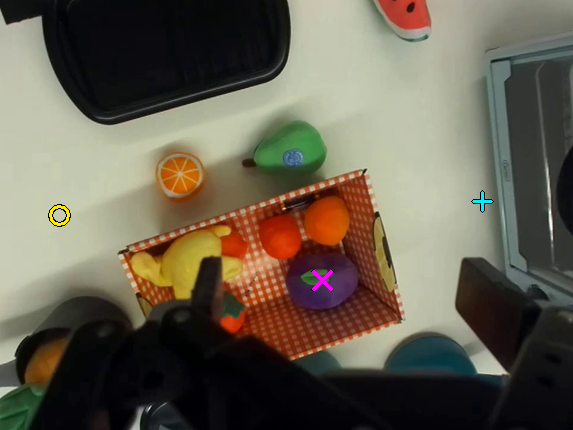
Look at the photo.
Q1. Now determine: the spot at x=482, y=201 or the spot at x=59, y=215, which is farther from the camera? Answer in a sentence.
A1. Of the pair the spot at x=482, y=201 and the spot at x=59, y=215, the one farther out is the spot at x=482, y=201.

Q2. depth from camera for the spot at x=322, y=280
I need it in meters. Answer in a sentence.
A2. Along the camera's viewing axis, the spot at x=322, y=280 is 0.501 m out.

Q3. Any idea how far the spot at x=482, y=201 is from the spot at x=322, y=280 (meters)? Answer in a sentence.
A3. The Euclidean distance from the spot at x=482, y=201 to the spot at x=322, y=280 measures 0.254 m.

